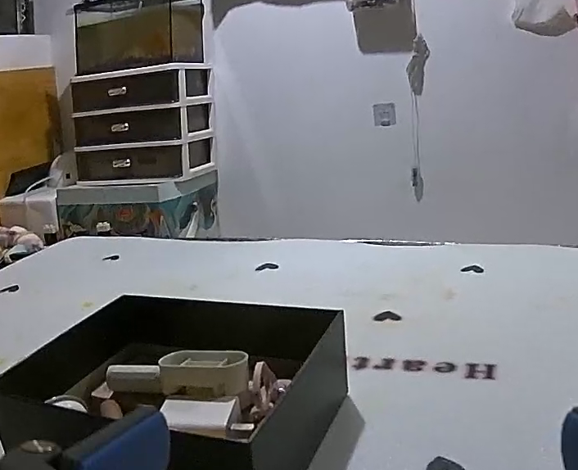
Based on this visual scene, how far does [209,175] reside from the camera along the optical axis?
1.617 m

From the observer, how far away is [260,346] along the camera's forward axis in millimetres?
467

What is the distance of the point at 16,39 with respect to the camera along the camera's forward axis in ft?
5.241

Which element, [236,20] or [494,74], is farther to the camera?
[236,20]

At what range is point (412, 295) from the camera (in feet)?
2.109

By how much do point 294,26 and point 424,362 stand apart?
3.967 feet

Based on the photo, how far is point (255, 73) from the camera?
1.579 metres

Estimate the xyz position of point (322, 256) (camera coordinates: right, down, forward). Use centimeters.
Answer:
(4.4, 2.8, 79.9)

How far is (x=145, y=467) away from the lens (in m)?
0.116

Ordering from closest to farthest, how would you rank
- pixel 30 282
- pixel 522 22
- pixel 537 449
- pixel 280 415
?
pixel 280 415
pixel 537 449
pixel 30 282
pixel 522 22

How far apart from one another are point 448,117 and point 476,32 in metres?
0.224

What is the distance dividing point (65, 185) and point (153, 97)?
0.361m

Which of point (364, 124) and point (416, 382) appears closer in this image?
point (416, 382)

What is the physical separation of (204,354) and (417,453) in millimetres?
176

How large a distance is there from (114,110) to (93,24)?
0.847 ft

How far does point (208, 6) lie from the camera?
156.6cm

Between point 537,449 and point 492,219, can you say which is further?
point 492,219

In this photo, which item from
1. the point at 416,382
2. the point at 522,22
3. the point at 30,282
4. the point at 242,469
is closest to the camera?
the point at 242,469

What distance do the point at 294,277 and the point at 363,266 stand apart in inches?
3.47

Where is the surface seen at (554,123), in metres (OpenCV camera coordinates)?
(0.634, -0.277, 1.355)

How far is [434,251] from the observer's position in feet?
2.564

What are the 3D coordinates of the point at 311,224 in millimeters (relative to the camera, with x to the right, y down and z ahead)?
(60, -27, 1622)

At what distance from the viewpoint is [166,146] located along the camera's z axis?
4.802 feet
